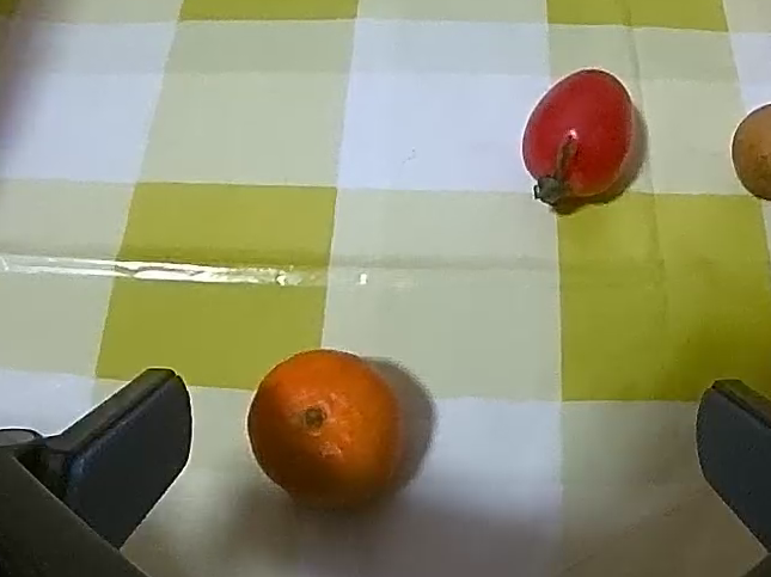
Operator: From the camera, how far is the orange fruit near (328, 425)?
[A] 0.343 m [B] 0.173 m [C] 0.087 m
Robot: B
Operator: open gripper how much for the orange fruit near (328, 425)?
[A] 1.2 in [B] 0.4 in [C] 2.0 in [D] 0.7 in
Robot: A
